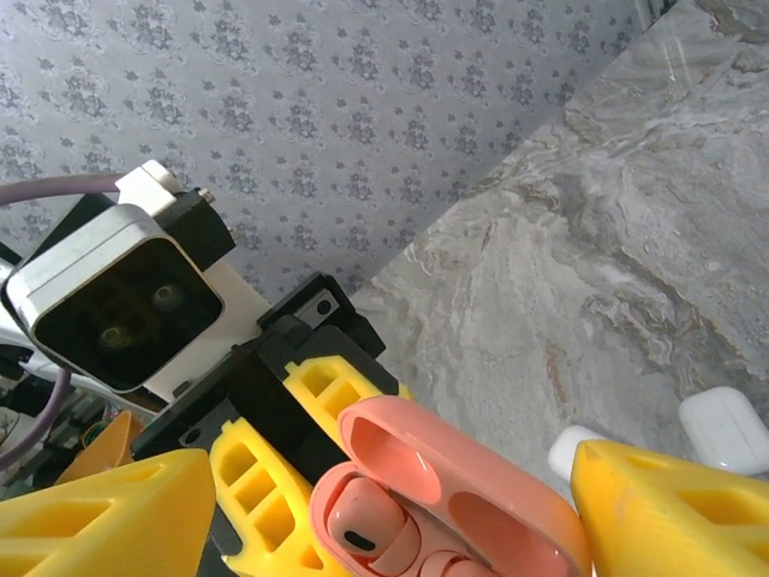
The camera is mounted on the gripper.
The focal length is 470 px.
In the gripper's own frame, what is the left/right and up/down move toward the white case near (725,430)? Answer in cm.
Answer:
Move the gripper 22.6 centimetres to the right and 14.6 centimetres down.
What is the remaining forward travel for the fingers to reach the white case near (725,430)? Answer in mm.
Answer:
About 170 millimetres.
